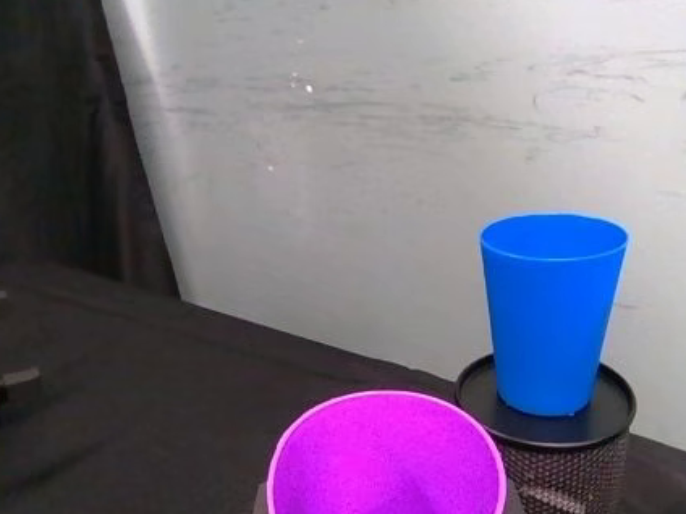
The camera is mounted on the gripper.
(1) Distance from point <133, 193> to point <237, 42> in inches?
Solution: approximately 10.8 inches
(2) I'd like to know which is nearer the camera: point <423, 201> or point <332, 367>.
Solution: point <332, 367>
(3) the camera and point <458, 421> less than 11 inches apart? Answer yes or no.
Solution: yes
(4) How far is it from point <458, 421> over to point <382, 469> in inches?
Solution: approximately 1.1 inches
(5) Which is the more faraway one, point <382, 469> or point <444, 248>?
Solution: point <444, 248>
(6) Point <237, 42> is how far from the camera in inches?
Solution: approximately 35.7 inches
